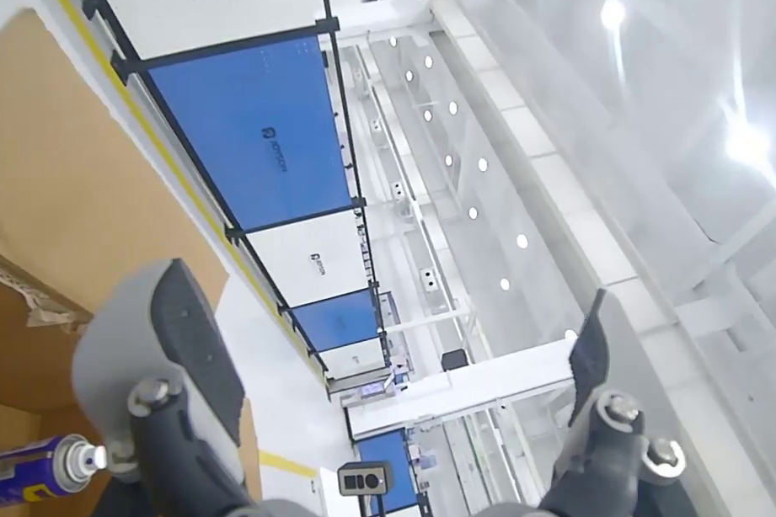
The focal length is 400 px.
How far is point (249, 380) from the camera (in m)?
2.98
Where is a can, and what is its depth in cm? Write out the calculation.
Pixel: (9, 478)
Endpoints: (23, 447), (34, 502)
Apparent span = √((34 − 23)² + (502 − 447)²) = 56 px
Actual span ≈ 4.1 cm
Depth = focal length × actual span ÷ apparent span = 400 × 4.1 ÷ 56 = 29.3 cm
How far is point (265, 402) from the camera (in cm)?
318.1
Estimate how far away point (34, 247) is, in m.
0.23
